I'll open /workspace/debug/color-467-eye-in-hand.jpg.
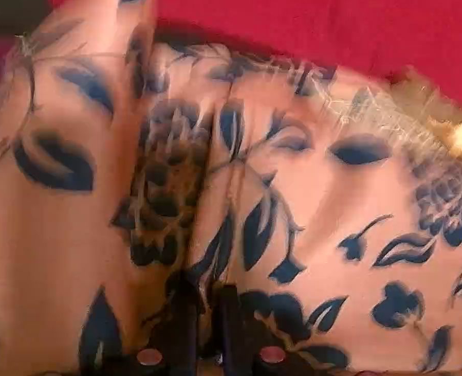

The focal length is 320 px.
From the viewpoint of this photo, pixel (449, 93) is 23 cm away.
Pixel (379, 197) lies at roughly 12 cm from the camera.
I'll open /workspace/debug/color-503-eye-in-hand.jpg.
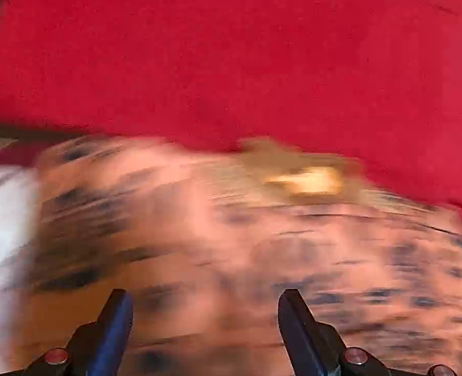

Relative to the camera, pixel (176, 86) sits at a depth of 31 cm.
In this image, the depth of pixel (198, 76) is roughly 31 cm.
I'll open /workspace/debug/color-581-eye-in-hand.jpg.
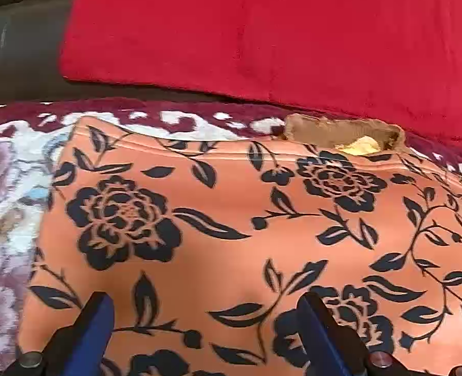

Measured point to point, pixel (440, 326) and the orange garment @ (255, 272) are 13 cm apart.
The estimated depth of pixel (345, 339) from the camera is 8 cm.
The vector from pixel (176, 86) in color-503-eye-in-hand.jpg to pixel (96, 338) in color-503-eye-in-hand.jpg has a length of 27 cm.
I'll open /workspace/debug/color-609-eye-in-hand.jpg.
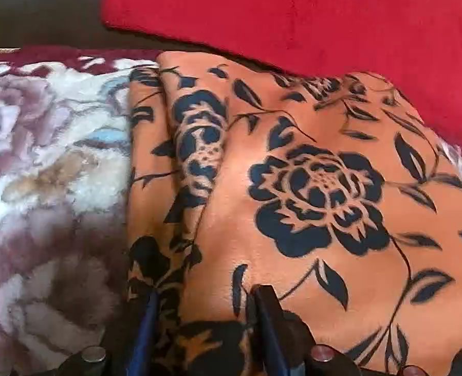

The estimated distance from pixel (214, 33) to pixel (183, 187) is 29 cm.
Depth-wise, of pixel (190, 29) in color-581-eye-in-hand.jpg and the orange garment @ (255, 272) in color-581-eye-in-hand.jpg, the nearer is the orange garment @ (255, 272) in color-581-eye-in-hand.jpg.
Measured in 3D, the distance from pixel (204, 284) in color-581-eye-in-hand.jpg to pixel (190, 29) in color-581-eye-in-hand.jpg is 32 cm.
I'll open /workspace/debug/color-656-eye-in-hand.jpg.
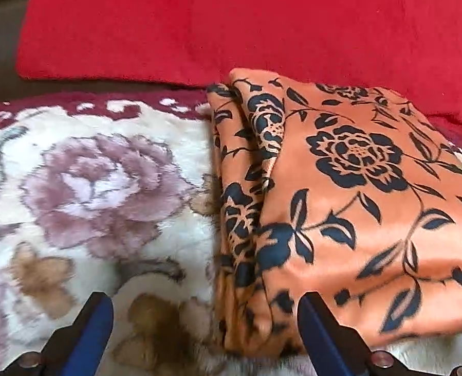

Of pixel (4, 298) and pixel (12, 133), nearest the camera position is pixel (4, 298).
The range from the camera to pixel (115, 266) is 20 cm.
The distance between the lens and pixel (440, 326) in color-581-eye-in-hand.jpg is 16 cm.
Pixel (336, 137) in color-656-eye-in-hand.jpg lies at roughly 23 cm from the camera.
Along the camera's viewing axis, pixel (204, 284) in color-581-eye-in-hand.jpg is 18 cm out.
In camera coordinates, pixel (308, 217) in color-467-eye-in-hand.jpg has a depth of 12 cm.
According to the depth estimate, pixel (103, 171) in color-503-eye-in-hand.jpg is 27 cm from the camera.
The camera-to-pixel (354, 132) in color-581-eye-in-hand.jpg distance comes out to 31 cm.
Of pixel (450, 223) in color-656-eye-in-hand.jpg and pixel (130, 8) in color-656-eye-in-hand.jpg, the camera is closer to pixel (450, 223) in color-656-eye-in-hand.jpg.
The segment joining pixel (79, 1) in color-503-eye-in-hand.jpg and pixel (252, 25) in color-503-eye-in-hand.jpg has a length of 18 cm.
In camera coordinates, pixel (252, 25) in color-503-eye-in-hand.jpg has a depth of 30 cm.
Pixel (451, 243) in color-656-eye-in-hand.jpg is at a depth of 17 cm.
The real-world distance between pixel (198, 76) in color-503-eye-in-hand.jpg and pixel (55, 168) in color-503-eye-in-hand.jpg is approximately 17 cm.
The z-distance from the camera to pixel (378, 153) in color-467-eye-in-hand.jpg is 13 cm.
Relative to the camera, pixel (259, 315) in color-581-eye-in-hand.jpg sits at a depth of 17 cm.
